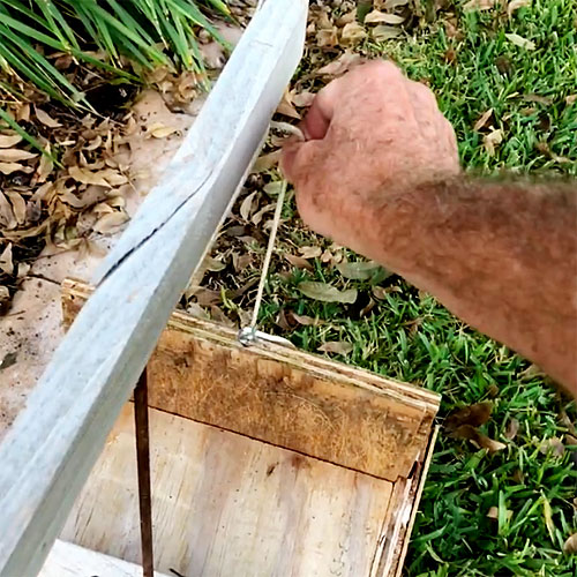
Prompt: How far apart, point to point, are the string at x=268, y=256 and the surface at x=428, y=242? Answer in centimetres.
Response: 24

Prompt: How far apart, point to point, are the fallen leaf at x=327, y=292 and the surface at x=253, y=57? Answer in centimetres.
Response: 85

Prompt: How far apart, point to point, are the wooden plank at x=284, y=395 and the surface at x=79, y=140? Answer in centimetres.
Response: 77

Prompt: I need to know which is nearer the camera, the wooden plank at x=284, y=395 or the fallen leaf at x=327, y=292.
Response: wooden plank

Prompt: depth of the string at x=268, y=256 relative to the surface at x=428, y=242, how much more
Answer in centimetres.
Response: 20

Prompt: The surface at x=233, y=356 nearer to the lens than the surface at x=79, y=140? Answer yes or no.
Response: yes

